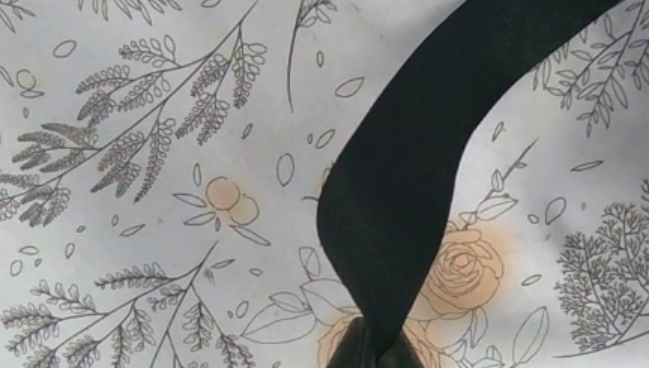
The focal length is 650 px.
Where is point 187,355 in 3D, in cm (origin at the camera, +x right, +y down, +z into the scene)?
(-4.5, 5.7, 21.6)

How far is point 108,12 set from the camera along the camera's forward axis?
19.5 centimetres

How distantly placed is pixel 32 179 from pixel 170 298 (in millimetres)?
56

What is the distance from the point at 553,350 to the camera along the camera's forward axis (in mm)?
187

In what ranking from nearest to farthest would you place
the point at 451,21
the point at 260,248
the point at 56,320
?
the point at 451,21 < the point at 260,248 < the point at 56,320

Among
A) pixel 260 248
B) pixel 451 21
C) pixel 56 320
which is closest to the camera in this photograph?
pixel 451 21

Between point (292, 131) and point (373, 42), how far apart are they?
1.34 inches

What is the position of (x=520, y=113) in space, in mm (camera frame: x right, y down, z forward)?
(54, -19, 175)

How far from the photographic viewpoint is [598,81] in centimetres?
16.9

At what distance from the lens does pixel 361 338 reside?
12.7cm

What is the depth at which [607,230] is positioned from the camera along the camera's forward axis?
0.579 ft

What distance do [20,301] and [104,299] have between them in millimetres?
31

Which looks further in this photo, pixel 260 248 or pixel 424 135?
pixel 260 248

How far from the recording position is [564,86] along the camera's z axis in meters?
0.17

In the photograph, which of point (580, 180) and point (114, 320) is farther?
point (114, 320)

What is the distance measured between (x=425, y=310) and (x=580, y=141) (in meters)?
0.07

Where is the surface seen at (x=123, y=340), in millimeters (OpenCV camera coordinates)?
(-67, 53, 220)

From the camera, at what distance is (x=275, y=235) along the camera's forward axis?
0.20m

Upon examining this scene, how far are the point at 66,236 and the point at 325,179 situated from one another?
0.09 meters

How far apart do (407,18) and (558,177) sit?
60 millimetres

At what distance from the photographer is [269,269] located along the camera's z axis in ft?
0.66

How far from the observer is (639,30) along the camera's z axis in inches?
6.46

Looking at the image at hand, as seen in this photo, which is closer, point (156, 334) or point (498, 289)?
point (498, 289)
